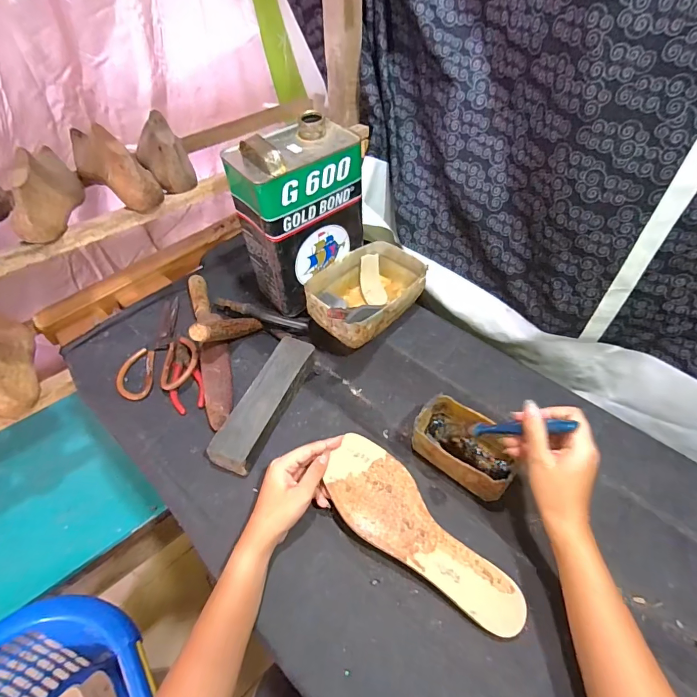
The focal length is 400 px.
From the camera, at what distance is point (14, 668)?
629 mm

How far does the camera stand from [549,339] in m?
0.705

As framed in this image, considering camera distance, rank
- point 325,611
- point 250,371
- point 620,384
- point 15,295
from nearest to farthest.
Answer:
1. point 325,611
2. point 250,371
3. point 620,384
4. point 15,295

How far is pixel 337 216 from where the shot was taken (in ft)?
1.916

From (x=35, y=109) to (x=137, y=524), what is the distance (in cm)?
81.8

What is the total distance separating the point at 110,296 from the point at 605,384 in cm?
88.6

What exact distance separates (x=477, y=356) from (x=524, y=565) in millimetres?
278

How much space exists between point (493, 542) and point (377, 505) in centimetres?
13.3

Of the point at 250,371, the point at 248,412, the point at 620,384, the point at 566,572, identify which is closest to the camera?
the point at 566,572

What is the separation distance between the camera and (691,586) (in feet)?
1.361

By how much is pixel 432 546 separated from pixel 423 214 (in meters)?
0.606

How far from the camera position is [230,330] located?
0.574m

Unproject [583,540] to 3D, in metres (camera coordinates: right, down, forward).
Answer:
(0.205, 0.168, 0.351)

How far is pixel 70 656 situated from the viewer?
68.7cm

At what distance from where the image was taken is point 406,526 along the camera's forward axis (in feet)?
1.349

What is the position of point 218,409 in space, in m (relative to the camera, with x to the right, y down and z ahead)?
(-0.170, 0.080, 0.524)

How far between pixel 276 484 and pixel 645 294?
1.888 ft

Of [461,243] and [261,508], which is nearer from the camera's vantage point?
[261,508]

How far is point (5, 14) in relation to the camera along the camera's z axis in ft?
2.259

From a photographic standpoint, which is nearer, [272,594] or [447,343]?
[272,594]

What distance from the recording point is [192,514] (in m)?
0.452

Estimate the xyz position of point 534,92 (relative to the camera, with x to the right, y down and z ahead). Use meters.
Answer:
(0.253, -0.347, 0.545)
